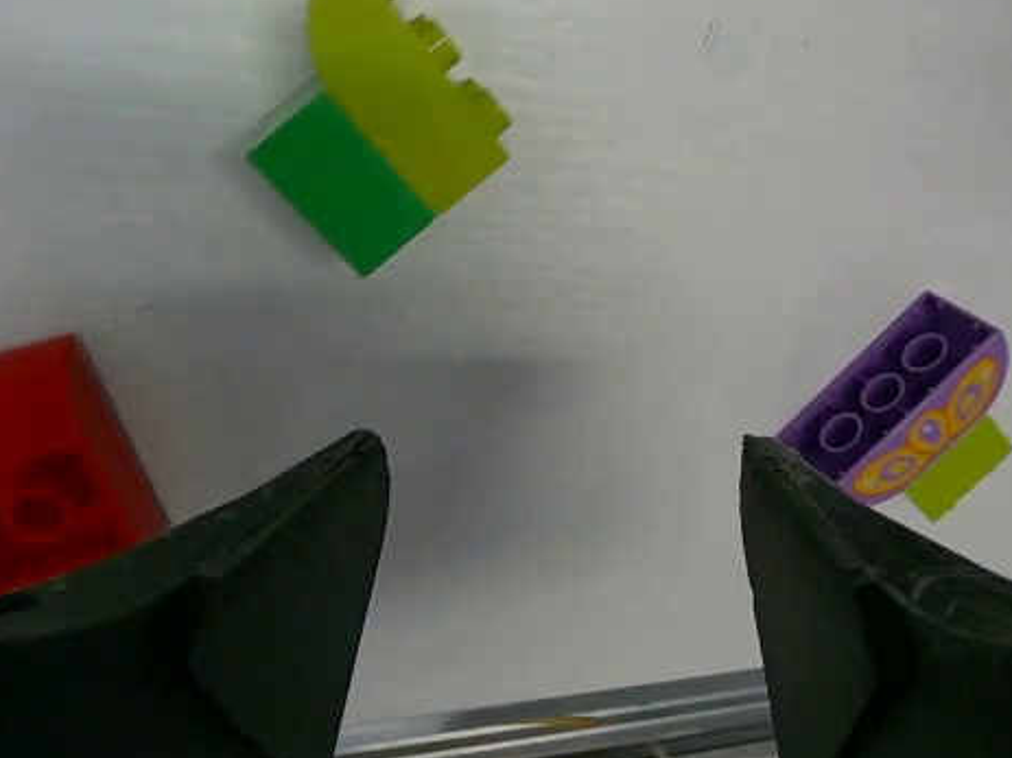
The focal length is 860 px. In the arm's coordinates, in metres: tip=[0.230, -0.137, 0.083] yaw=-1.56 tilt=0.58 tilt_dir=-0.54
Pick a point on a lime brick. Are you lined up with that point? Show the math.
Lime brick: pixel (984, 446)
Going straight down, the gripper lands at: (476, 315)
Error right in the picture ≈ 0.134 m
Error up in the picture ≈ -0.042 m
Picture right, in the arm's axes = (cos(yaw), sin(yaw)) = (cos(-1.56), sin(-1.56)) = (0.011, -1.000)
Picture up, in the arm's axes = (-sin(yaw), cos(yaw)) = (1.000, 0.011)
Move = error right * picture right + error up * picture up = 0.134 * (0.011, -1.000) + (-0.042) * (1.000, 0.011) = (-0.041, -0.134) m
Target = tip + move = (0.230, -0.137) + (-0.041, -0.134) = (0.189, -0.271) m
Length of the move = sqrt((-0.041)^2 + (-0.134)^2) = 0.140 m
Lined up (within 0.02 m)? 0.140 >= 0.02, so no
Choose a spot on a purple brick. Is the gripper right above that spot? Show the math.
Purple brick: pixel (905, 376)
Going straight down, the gripper lands at: (476, 315)
Error right in the picture ≈ 0.115 m
Error up in the picture ≈ -0.024 m
Picture right, in the arm's axes = (cos(yaw), sin(yaw)) = (cos(-1.56), sin(-1.56)) = (0.011, -1.000)
Picture up, in the arm's axes = (-sin(yaw), cos(yaw)) = (1.000, 0.011)
Move = error right * picture right + error up * picture up = 0.115 * (0.011, -1.000) + (-0.024) * (1.000, 0.011) = (-0.023, -0.115) m
Target = tip + move = (0.230, -0.137) + (-0.023, -0.115) = (0.207, -0.252) m
Length of the move = sqrt((-0.023)^2 + (-0.115)^2) = 0.117 m
Lined up (within 0.02 m)? 0.117 >= 0.02, so no
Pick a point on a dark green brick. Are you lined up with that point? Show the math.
Dark green brick: pixel (333, 175)
Going straight down, the gripper lands at: (476, 315)
Error right in the picture ≈ -0.032 m
Error up in the picture ≈ 0.043 m
Picture right, in the arm's axes = (cos(yaw), sin(yaw)) = (cos(-1.56), sin(-1.56)) = (0.011, -1.000)
Picture up, in the arm's axes = (-sin(yaw), cos(yaw)) = (1.000, 0.011)
Move = error right * picture right + error up * picture up = -0.032 * (0.011, -1.000) + 0.043 * (1.000, 0.011) = (0.043, 0.032) m
Target = tip + move = (0.230, -0.137) + (0.043, 0.032) = (0.273, -0.105) m
Length of the move = sqrt(0.043^2 + 0.032^2) = 0.054 m
Lined up (within 0.02 m)? 0.054 >= 0.02, so no
